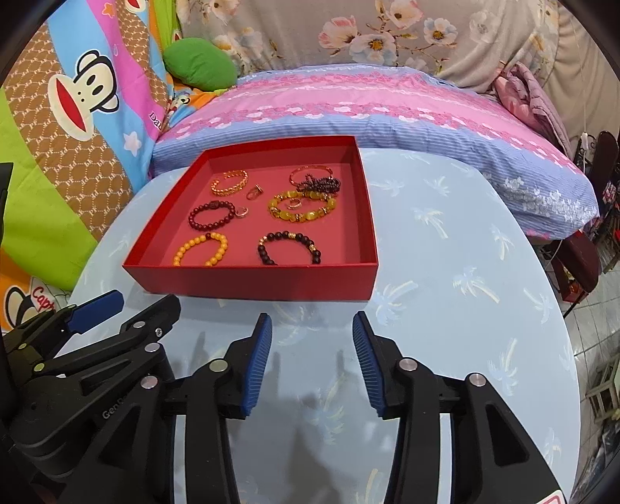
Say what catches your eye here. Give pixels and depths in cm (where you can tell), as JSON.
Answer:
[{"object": "red tray", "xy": [252, 279], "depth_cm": 18.4}, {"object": "table", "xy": [445, 271], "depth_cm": 21.2}, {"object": "yellow bead bracelet", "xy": [200, 249]}, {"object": "dark bead bracelet", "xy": [290, 248]}]

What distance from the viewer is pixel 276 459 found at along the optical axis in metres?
0.127

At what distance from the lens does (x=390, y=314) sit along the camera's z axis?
19.2 cm

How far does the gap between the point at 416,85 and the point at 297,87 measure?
458 millimetres

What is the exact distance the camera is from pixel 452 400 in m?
0.062

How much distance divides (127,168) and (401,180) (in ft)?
1.685

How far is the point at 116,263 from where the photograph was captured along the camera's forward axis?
0.867 ft

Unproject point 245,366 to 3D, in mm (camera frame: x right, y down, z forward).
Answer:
(-24, 39, 79)

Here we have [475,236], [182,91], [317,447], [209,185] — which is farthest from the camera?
[182,91]

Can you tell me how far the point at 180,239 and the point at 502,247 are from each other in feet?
1.315

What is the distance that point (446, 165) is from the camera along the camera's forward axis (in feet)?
1.112

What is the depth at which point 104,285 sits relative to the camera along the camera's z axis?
24.0cm

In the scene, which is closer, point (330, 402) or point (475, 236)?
point (330, 402)

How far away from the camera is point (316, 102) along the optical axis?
49.1cm

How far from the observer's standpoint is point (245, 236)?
10.47 inches

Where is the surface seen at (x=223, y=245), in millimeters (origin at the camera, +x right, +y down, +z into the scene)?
(-97, -17, 252)

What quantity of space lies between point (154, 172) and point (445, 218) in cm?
62.4

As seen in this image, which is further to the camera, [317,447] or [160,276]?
[160,276]
